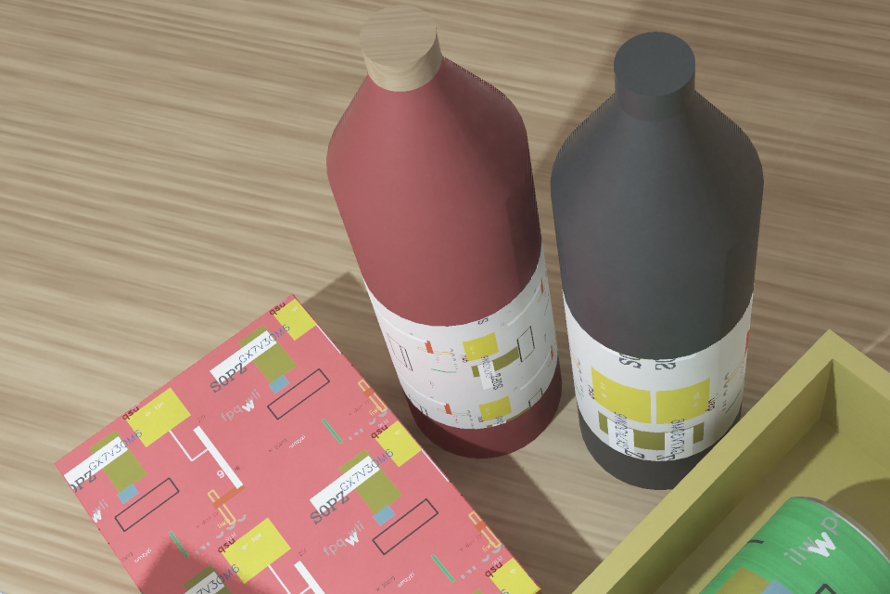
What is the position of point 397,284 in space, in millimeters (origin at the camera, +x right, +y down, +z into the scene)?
(-21, -6, 659)

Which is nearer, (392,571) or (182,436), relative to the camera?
(392,571)

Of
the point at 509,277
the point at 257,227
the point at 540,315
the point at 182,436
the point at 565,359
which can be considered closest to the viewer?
the point at 509,277

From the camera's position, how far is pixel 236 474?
76.6 centimetres

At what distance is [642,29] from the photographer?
3.112ft

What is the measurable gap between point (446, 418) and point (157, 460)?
0.503 ft

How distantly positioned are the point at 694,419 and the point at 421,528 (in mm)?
146

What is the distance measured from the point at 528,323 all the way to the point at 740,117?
26.6 cm

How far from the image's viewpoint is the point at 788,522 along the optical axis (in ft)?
2.321

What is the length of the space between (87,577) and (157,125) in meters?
0.304

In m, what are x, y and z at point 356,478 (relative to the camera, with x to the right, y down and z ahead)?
(-0.045, 0.093, 0.757)

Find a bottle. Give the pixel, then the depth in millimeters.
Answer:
(448,239), 619 millimeters

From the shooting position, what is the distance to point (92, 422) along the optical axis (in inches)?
33.89

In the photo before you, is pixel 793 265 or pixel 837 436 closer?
pixel 837 436

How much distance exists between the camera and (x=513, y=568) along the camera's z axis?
0.722 metres

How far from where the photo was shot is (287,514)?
2.466 feet

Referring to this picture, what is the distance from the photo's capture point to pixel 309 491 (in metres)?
0.756

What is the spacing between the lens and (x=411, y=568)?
729mm
